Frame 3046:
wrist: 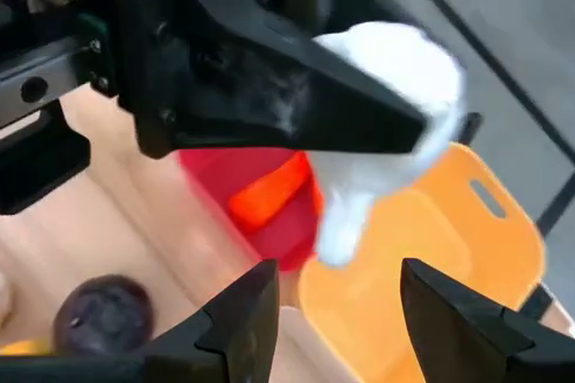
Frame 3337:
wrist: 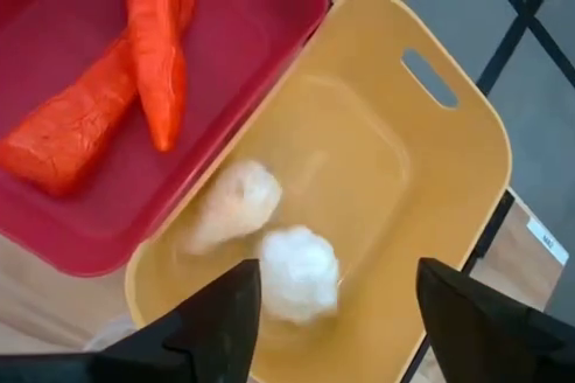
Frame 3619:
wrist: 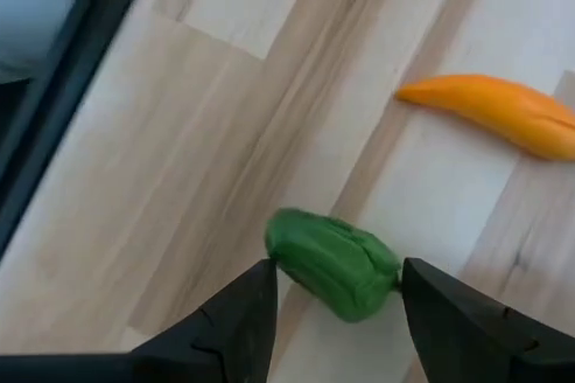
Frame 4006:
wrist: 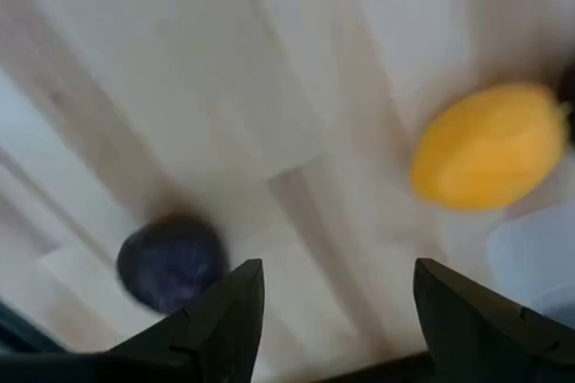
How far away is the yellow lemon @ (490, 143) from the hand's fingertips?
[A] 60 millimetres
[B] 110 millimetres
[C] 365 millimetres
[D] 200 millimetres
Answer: B
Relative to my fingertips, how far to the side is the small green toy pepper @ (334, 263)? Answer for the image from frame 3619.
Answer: 3 millimetres to the left
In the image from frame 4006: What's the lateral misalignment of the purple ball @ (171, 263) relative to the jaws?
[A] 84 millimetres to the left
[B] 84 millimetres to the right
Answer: A
